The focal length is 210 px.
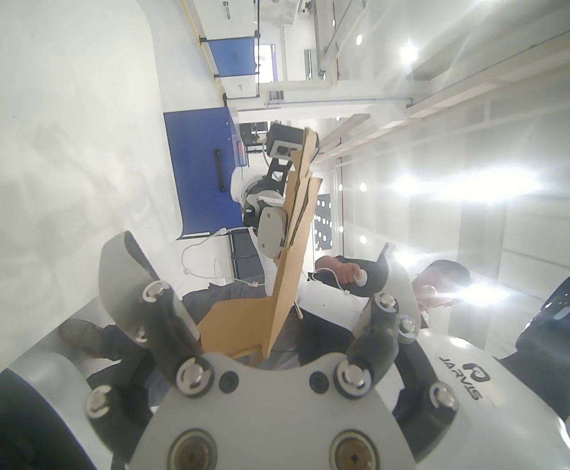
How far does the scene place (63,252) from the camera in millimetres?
248

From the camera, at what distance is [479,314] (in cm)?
366.9

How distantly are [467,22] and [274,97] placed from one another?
166.67 inches

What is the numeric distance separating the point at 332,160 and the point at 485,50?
190.00 inches

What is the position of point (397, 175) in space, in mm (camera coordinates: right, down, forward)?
(3151, -1539, 5473)

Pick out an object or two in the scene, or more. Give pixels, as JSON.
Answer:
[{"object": "carton", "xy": [289, 249]}]

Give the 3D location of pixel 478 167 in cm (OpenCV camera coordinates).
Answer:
(380.3, -126.8, 380.5)

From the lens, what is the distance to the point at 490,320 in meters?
3.484

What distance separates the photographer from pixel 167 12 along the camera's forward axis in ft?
7.786

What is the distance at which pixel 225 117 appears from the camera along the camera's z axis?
690mm

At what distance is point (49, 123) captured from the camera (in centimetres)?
23.9

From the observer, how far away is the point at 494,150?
353.5 cm

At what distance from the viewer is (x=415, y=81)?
15.039 ft

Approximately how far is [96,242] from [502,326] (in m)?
5.288

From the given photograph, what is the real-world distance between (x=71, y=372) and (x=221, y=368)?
76.7 centimetres

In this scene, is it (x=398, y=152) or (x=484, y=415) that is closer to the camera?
(x=484, y=415)

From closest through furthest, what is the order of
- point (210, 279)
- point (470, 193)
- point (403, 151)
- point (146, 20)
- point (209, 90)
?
point (146, 20), point (210, 279), point (470, 193), point (209, 90), point (403, 151)

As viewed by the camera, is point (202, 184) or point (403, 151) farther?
point (403, 151)
